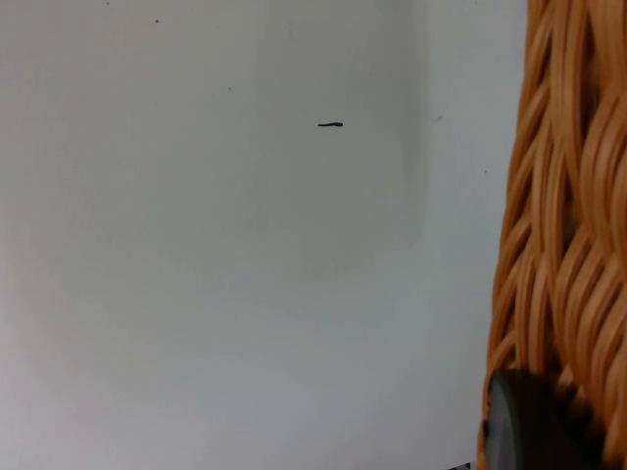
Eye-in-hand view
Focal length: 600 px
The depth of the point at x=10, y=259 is 0.279m.
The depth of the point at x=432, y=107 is 0.345m.
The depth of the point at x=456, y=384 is 0.399m.
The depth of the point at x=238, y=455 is 0.349m.
